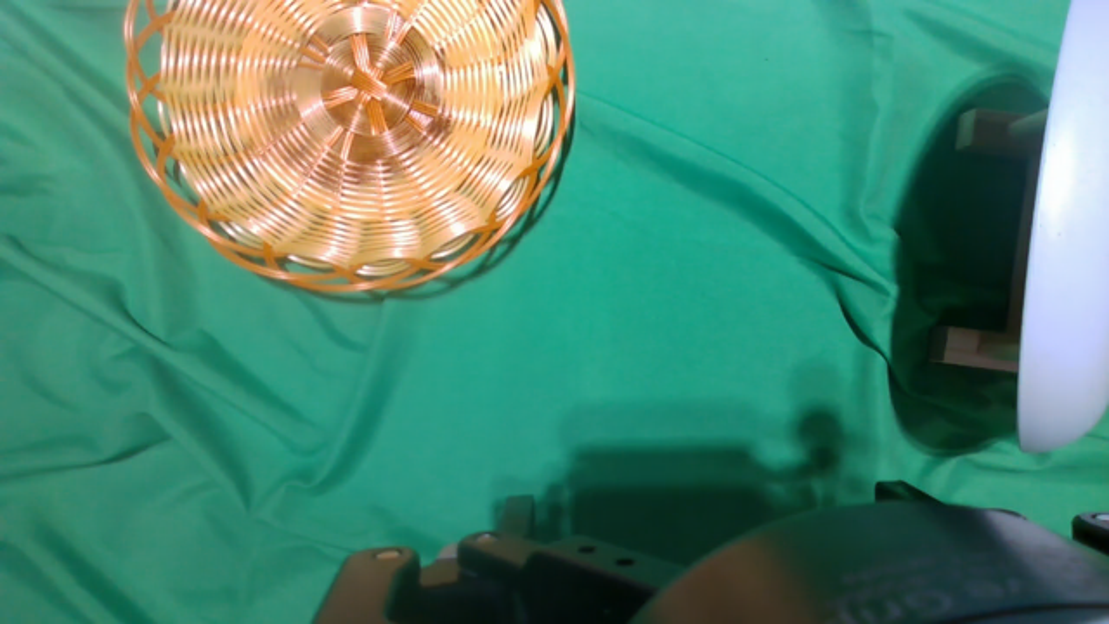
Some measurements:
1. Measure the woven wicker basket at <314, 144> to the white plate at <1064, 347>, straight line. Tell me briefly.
I get 350mm.
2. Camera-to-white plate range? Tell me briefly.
269mm, roughly.
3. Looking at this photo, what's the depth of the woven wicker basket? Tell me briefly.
Estimated at 414mm.
